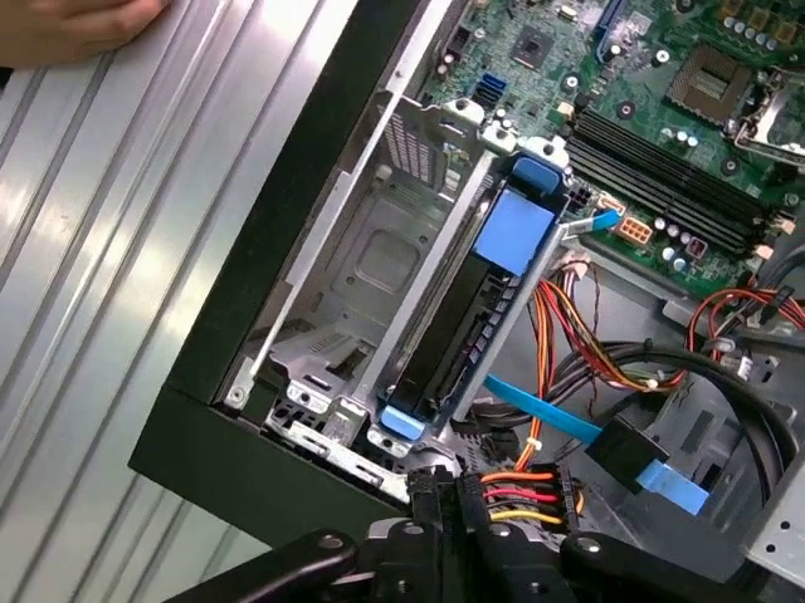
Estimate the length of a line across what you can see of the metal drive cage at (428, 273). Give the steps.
Physical span ≈ 14.3 cm
Opposite edges: (328, 469), (504, 128)
Span in the image = √((504 − 328)² + (469 − 128)²) = 384 px
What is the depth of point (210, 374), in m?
0.179
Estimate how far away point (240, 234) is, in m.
0.175
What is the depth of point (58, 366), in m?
0.365
